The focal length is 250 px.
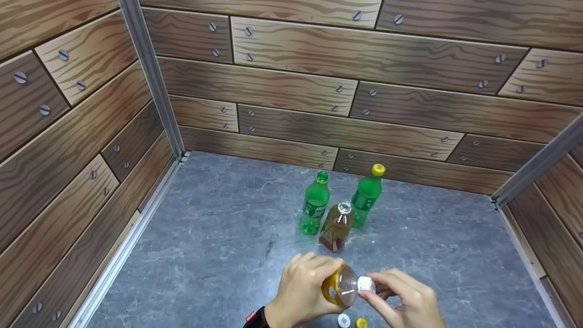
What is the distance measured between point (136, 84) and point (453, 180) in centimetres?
108.2

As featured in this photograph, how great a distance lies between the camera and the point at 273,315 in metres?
0.414

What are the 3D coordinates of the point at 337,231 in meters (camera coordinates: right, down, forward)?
(0.145, 0.190, 0.642)

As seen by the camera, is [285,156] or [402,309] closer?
[402,309]

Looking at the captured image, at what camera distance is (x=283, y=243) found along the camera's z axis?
714 millimetres

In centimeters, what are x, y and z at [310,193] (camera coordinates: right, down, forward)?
(7.3, 9.1, 63.4)

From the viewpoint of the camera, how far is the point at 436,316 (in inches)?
14.08

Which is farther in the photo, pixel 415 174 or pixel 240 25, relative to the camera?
pixel 415 174

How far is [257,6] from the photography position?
1.921ft

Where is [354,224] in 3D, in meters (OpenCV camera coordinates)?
(0.223, 0.203, 0.763)

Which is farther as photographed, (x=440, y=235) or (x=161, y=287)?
(x=440, y=235)

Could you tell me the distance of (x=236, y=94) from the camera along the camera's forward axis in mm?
764

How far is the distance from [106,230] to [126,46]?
19.50 inches

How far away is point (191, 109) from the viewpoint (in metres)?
0.838

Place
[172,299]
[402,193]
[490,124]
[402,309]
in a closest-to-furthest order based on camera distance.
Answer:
1. [402,309]
2. [172,299]
3. [490,124]
4. [402,193]

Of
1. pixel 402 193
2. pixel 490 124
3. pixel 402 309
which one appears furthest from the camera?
pixel 402 193

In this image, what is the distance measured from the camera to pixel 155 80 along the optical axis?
74.2 centimetres

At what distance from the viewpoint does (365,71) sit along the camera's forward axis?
653 mm

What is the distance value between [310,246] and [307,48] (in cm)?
54.1

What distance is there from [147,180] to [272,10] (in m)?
0.651

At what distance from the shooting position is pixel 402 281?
379 millimetres

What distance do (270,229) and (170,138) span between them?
49.4cm

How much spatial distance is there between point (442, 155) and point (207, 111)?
2.581ft
